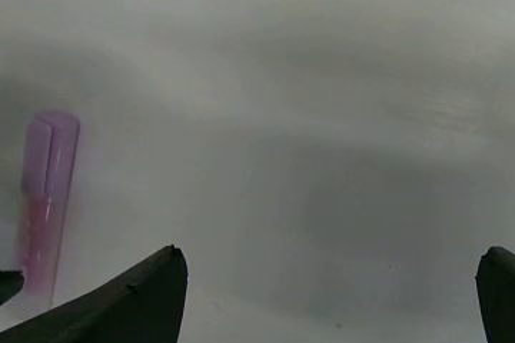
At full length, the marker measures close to four inches.
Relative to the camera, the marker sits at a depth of eleven inches.
